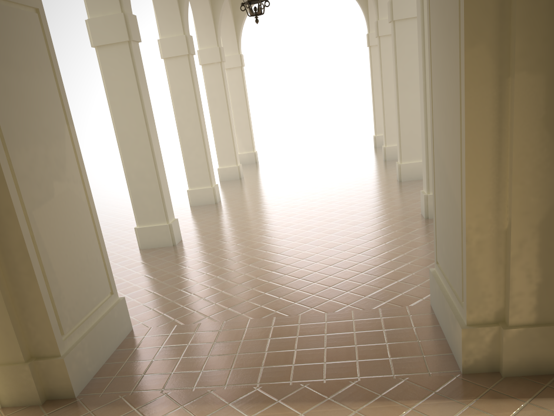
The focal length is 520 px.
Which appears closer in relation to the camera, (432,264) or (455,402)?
(455,402)

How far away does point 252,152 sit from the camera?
20.9 metres

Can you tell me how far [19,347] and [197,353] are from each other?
167 cm

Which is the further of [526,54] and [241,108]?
[241,108]

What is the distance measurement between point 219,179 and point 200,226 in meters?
6.36

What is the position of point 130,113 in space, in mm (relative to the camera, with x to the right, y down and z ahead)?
(-2556, -1630, 9332)

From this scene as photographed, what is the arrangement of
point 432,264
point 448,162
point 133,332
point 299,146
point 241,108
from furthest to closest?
point 299,146 > point 241,108 > point 432,264 > point 133,332 > point 448,162

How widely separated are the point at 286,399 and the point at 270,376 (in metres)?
0.44

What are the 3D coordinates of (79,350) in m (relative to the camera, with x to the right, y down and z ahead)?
(-1.91, 1.37, 4.82)

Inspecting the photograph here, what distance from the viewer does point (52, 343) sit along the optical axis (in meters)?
4.57

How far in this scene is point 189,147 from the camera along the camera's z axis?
1328 cm

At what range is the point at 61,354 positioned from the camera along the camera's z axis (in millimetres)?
4600

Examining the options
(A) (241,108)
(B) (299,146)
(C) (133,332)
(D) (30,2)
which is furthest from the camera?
(B) (299,146)

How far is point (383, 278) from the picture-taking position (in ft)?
21.8

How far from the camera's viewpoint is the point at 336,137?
2678 cm

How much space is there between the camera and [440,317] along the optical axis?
5.04 m

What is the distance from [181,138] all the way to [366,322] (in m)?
9.02

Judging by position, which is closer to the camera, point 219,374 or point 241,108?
point 219,374

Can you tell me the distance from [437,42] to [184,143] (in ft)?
30.8

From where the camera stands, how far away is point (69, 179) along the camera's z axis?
527 cm

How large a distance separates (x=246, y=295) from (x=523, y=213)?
3.77 meters

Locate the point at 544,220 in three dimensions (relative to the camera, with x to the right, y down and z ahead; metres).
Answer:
(1.95, 0.09, 3.81)

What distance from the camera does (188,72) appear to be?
1289 cm
